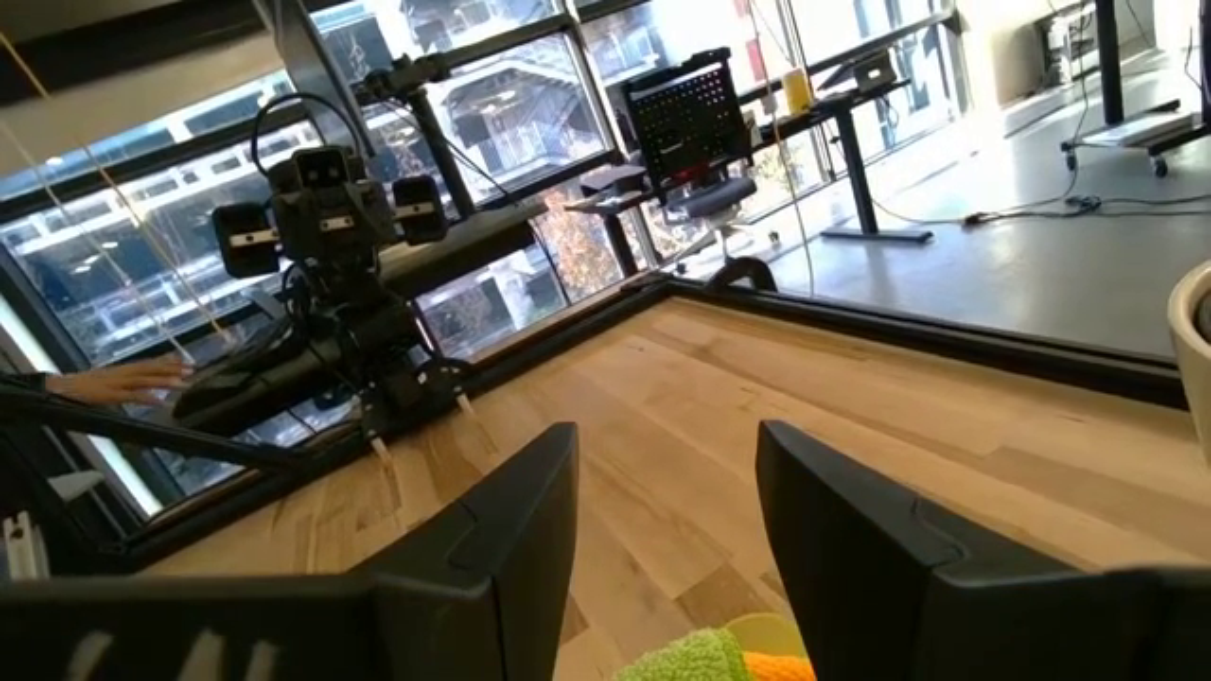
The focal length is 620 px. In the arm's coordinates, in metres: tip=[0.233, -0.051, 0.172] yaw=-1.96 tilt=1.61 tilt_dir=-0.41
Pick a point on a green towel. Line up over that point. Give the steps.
Green towel: at (704, 655)
Spot straight below the gripper: below the image
Offset right in the image: about -0.020 m
Offset up in the image: about 0.059 m
Image right, in the arm's axes = (cos(yaw), sin(yaw)) = (cos(-1.96), sin(-1.96)) = (-0.379, -0.925)
Image up, in the arm's axes = (-sin(yaw), cos(yaw)) = (0.925, -0.379)
Move = offset right * image right + offset up * image up = -0.020 * (-0.379, -0.925) + 0.059 * (0.925, -0.379) = (0.062, -0.004) m
New position = tip + move = (0.233, -0.051) + (0.062, -0.004) = (0.295, -0.055) m
Distance to move = sqrt(0.062^2 + (-0.004)^2) = 0.062 m
Lined up before moving (within 0.02 m)? 0.062 >= 0.02, so no
